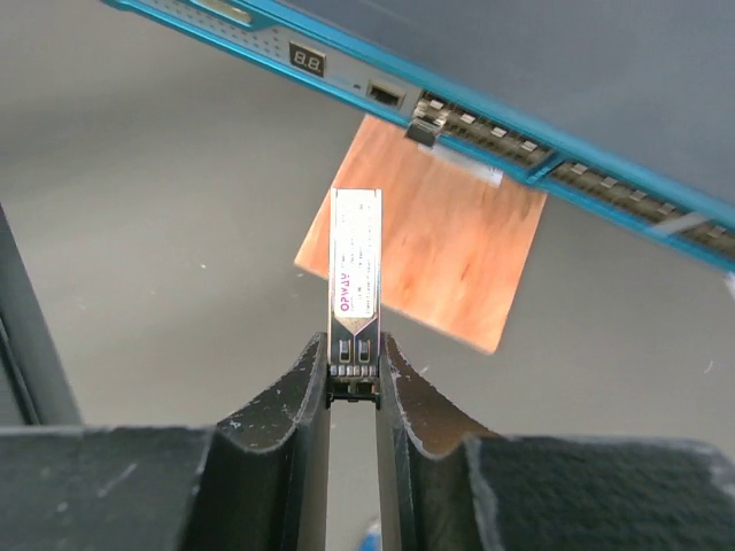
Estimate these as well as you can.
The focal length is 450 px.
What's the minimum gripper opening that fits around the silver module? Tell me briefly.
Close to 1.3 centimetres.
how long is the thing, the silver module
Tell me briefly.
About 5.1 centimetres.
Please tell me the depth of the silver module as seen from the camera. Answer in a sentence.
I'd estimate 12.0 centimetres.
